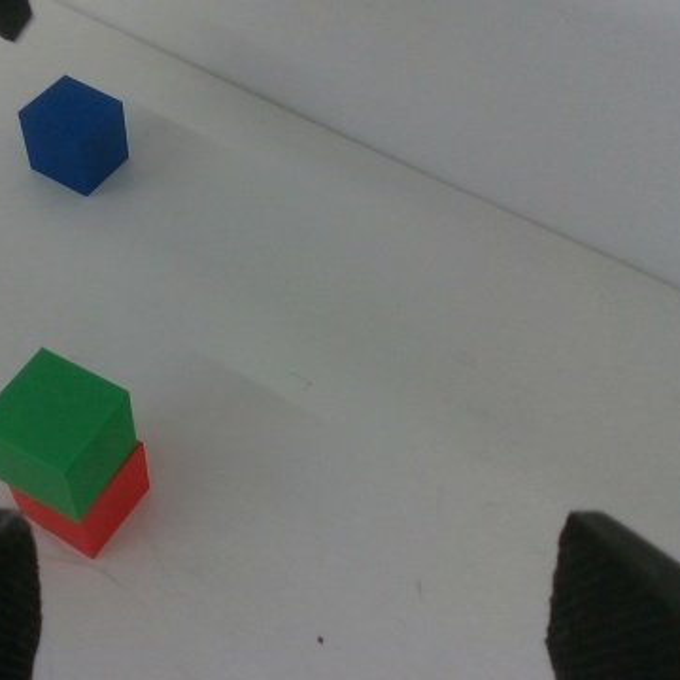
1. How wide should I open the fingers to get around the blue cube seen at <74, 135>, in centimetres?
I'd estimate 7.8 cm.
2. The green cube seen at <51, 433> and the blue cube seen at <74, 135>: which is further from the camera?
The blue cube is further.
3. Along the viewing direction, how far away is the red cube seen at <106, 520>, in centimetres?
About 44.3 cm from the camera.
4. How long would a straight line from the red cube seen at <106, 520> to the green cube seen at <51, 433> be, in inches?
Just about 3.1 in.
